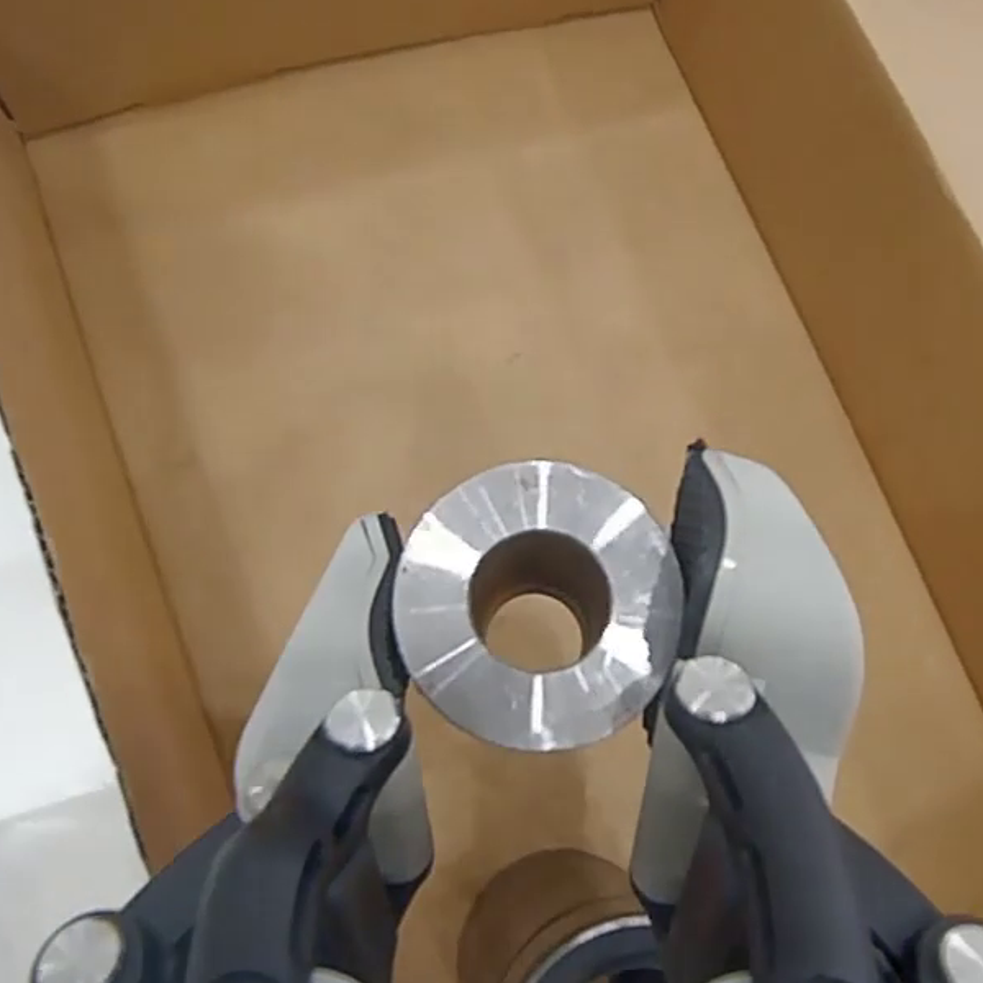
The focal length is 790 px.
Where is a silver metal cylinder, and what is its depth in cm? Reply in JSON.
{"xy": [561, 530], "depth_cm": 11.1}
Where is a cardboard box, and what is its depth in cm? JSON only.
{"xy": [859, 144], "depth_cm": 20.8}
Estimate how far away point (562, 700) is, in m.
0.104
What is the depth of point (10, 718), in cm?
18.7
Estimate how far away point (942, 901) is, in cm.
21.3
